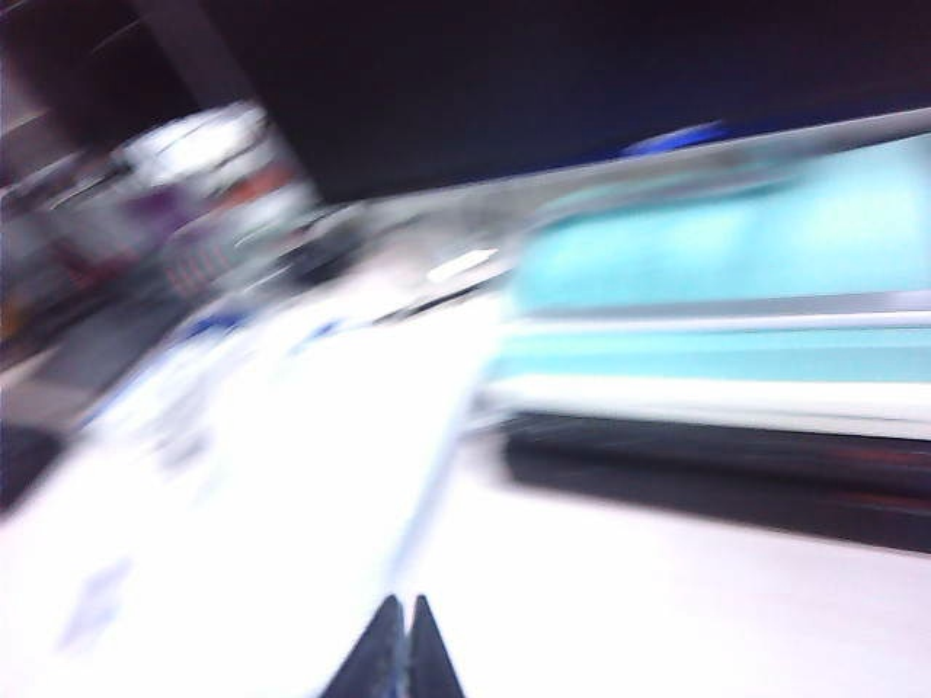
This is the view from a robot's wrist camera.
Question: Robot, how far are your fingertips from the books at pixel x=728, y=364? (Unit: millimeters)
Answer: 294

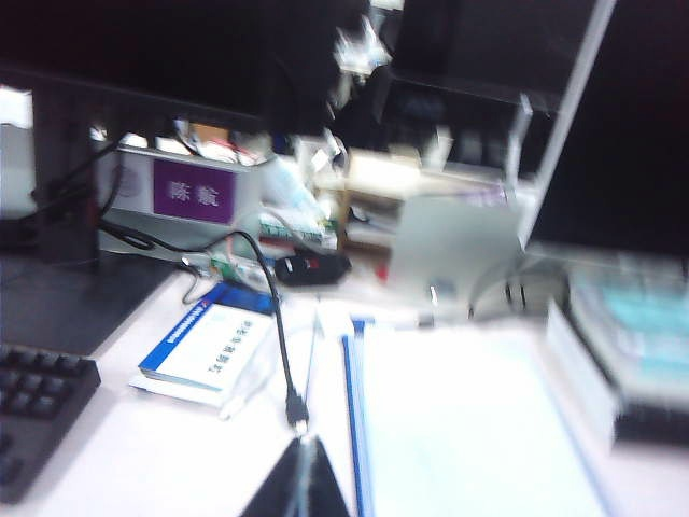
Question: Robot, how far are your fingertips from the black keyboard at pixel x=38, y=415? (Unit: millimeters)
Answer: 416

